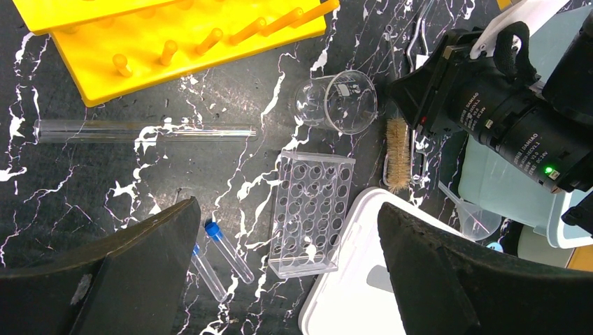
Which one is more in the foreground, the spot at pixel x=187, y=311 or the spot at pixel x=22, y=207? The spot at pixel x=22, y=207.
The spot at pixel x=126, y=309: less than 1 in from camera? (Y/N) N.
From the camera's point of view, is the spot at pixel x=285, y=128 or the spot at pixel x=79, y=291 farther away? The spot at pixel x=285, y=128 lies farther out.
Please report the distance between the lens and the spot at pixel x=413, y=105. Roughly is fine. About 13 in from the camera.
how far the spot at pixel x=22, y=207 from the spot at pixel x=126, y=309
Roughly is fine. I get 9 in.
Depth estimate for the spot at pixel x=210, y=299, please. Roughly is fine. The spot at pixel x=210, y=299 sits about 13 in away.
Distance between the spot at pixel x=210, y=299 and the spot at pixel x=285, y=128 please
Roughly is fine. Approximately 8 in.
